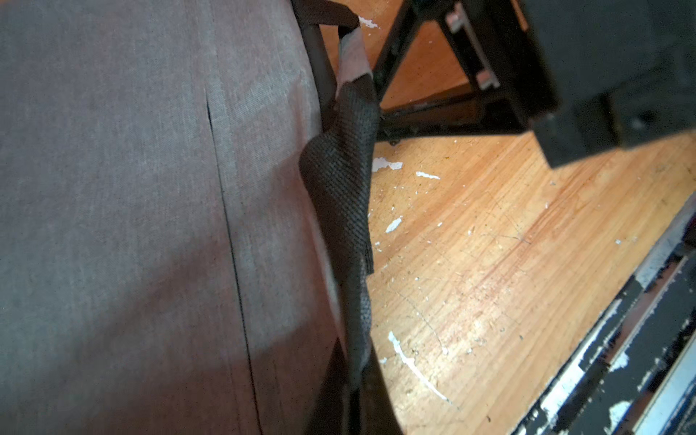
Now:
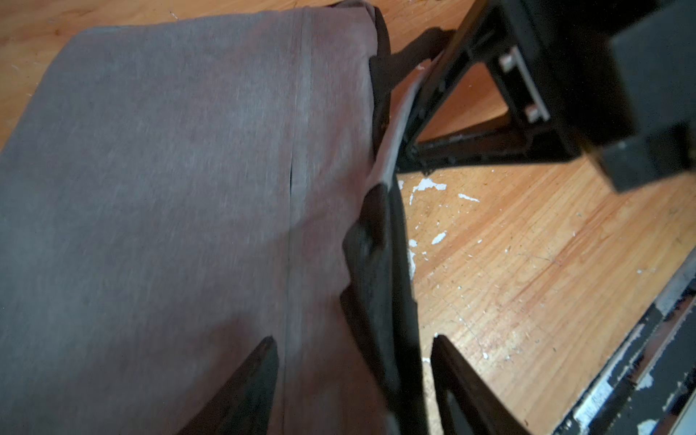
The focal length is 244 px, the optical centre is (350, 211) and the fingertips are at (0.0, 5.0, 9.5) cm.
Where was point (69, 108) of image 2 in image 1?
out of view
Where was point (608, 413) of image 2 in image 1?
[578, 399]
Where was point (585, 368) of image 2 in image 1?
[554, 354]
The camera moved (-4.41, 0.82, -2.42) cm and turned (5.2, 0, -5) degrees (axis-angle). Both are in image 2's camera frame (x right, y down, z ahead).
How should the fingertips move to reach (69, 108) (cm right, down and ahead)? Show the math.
In image 1: out of view, so can't triangulate
Depth by eye ≈ 17.7 cm
Right of the camera ≈ -20.5 cm
Down from the camera ≈ -7.1 cm
Offset = (right, down, depth) - fingertips = (-20.5, -7.1, 17.7) - (0.0, 5.0, 9.5) = (-20.5, -12.1, 8.2) cm
Would closing now pinch that exact spot? no
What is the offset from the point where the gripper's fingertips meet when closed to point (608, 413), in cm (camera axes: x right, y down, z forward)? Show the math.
In image 1: (578, 399)
Lens distortion: small
With the camera's turn undone = (578, 399) rotated by (-5.2, 0, 5) degrees = (577, 459)
Shift in y = 459 - 413 = 46 px
Pixels from centre = 459 - 211 = 248 px
Depth = (focal length * move down - pixels from centre * move ahead) / shift = (244 * 0.82 - 248 * (-2.42)) / 46 = (200.08 - (-600.16)) / 46 = 800.24 / 46 = 17.4 cm
Right of the camera ≈ 18.5 cm
Down from the camera ≈ 13.6 cm
Offset = (right, down, depth) - fingertips = (18.5, 13.6, 17.4) - (0.0, 5.0, 9.5) = (18.5, 8.6, 7.9) cm
Would closing now pinch that exact spot? no
